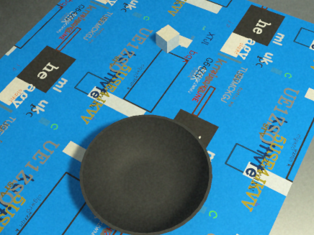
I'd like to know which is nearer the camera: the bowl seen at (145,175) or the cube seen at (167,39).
bowl
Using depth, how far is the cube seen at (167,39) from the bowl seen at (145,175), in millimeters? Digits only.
189
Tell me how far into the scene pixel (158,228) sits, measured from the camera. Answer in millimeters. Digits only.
352
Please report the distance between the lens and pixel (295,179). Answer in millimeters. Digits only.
403
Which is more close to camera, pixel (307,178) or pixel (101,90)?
pixel (307,178)
